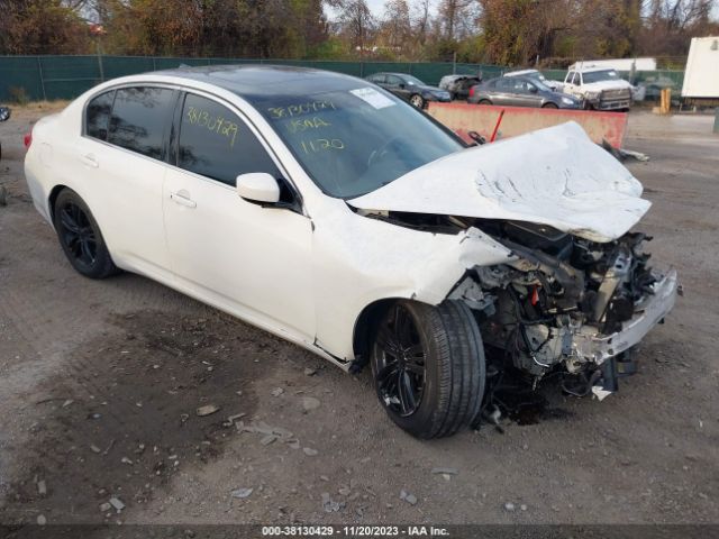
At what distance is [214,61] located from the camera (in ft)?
96.6

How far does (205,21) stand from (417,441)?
3372cm

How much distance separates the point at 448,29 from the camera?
49.4 meters

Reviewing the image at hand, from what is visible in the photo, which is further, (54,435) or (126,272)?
(126,272)

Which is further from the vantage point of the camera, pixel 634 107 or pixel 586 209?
pixel 634 107

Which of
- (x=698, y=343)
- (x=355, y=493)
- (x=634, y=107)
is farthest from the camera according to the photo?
(x=634, y=107)

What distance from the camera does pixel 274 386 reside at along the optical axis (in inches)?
143

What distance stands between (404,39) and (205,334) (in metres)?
51.4

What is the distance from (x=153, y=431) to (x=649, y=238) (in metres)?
3.01

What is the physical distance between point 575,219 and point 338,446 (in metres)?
1.60

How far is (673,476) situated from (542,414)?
0.69 m

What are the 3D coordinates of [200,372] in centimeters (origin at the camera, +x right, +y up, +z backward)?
(-98, -63, -380)

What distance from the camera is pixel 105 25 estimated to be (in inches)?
1346

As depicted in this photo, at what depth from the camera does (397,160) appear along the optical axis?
3.77 m

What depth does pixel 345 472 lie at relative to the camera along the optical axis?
293 cm

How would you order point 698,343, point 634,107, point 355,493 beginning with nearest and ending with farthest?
point 355,493, point 698,343, point 634,107

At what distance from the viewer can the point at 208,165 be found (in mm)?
3791

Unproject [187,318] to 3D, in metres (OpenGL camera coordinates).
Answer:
(-1.26, -0.36, -4.51)

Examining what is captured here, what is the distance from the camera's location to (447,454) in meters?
3.05

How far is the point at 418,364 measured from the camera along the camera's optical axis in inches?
121

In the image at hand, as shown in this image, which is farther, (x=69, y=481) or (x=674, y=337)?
(x=674, y=337)

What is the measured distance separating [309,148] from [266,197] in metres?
0.48

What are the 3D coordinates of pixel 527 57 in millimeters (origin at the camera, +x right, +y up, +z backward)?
(11872, 14969, -43562)
